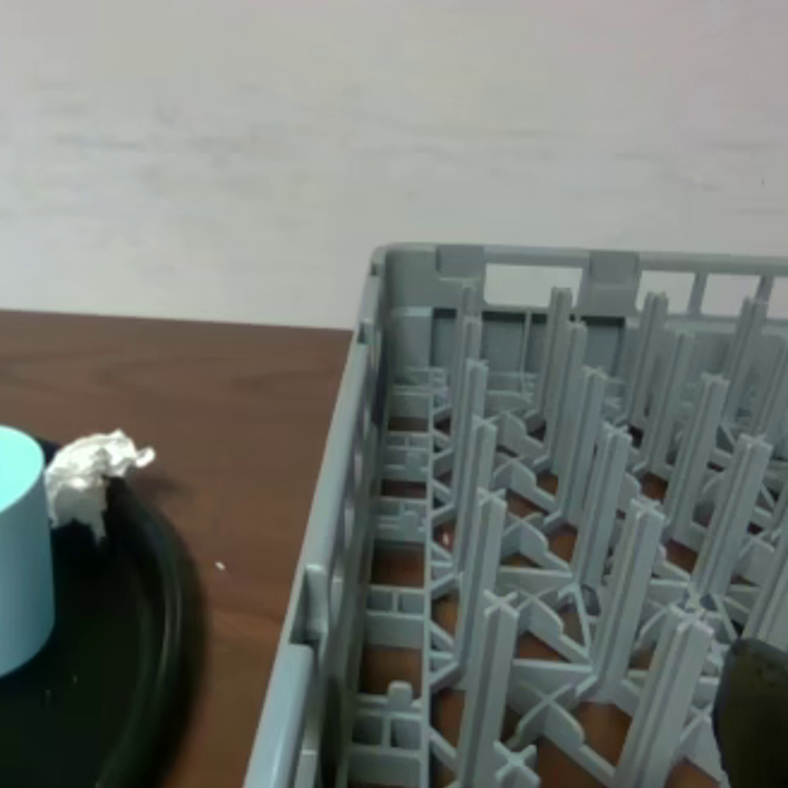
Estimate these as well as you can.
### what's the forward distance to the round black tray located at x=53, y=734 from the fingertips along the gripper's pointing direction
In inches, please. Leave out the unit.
5.7

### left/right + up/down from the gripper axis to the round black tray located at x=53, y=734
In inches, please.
left 4.0; down 6.1

